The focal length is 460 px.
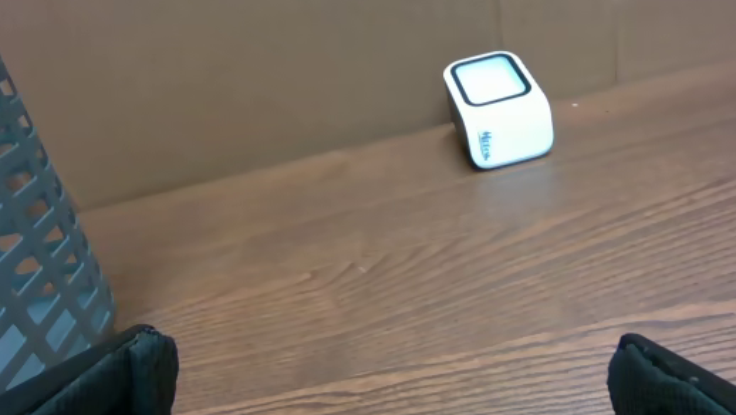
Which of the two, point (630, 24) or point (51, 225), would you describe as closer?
point (51, 225)

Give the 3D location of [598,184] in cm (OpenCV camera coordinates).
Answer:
(21.4, -2.2, 41.6)

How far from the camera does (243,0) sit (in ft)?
1.793

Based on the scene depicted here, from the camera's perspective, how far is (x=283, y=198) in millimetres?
546

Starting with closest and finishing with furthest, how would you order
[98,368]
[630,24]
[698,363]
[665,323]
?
[98,368], [698,363], [665,323], [630,24]

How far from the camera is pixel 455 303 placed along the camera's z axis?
0.339m

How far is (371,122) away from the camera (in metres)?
0.628

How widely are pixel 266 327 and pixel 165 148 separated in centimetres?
39.1

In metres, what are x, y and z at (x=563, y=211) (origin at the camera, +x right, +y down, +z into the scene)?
(0.171, 0.003, 0.395)

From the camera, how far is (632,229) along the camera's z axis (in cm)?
35.5

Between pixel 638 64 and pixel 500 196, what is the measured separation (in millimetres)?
322

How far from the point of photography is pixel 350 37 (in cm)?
56.8

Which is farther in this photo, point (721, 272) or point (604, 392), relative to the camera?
point (721, 272)

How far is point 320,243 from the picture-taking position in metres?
0.447

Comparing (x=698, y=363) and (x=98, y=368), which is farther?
(x=698, y=363)

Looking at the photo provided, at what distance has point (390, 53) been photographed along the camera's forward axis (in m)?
0.578

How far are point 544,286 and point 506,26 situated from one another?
14.39 inches

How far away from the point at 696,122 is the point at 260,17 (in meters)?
0.504

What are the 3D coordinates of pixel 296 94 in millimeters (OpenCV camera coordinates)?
(-94, -149, 609)

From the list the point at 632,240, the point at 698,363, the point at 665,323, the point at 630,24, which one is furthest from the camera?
the point at 630,24

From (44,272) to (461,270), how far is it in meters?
0.286

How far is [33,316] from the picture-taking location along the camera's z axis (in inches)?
11.26

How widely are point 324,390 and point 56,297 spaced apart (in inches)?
7.21
